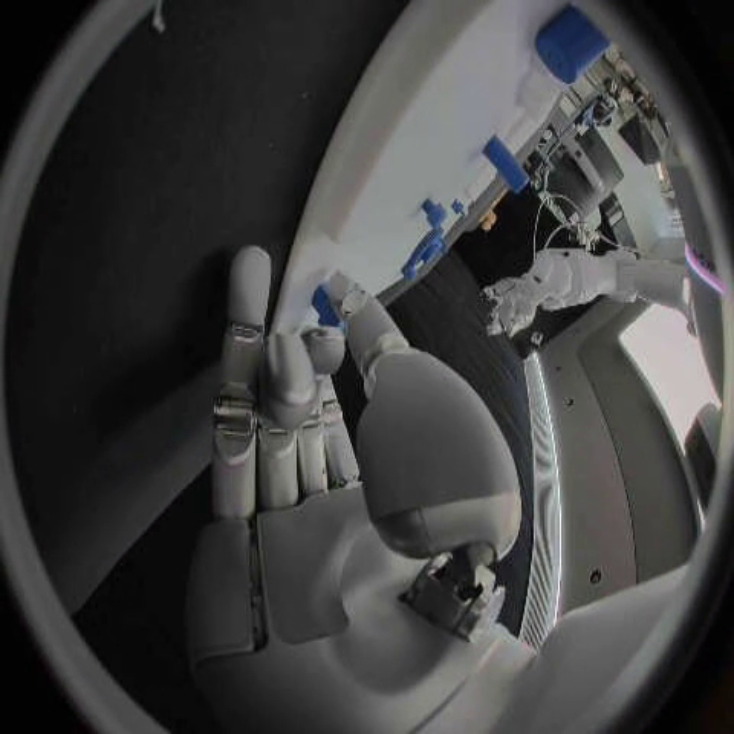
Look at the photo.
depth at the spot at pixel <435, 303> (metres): 1.47
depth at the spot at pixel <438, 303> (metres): 1.50
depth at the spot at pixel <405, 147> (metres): 0.06
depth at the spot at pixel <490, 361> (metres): 1.71
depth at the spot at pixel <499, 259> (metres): 2.21
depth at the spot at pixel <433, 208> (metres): 0.12
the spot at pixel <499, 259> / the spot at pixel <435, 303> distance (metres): 1.63
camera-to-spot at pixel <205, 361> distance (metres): 0.10
